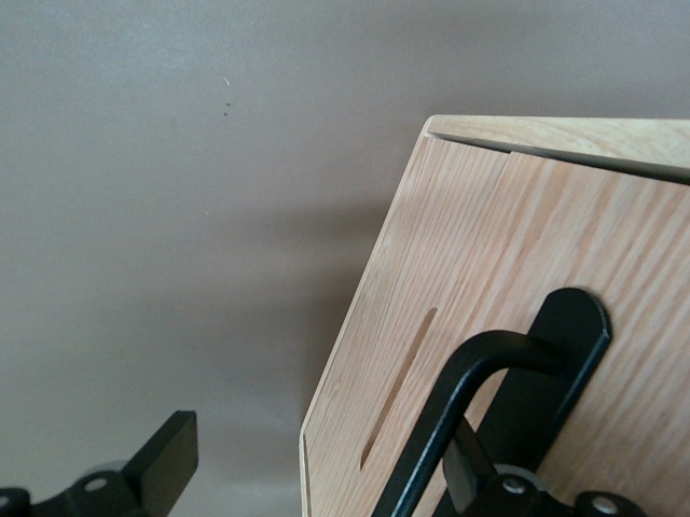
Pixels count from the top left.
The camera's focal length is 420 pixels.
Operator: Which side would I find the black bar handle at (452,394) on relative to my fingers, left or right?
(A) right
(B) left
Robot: A
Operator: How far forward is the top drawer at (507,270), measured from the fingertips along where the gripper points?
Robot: 1.3 cm
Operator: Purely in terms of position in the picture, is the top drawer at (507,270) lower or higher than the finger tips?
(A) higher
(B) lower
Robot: A
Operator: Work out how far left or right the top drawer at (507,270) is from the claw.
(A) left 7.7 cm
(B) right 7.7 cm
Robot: B
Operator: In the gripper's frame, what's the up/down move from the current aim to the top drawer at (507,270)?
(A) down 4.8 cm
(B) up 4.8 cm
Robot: B
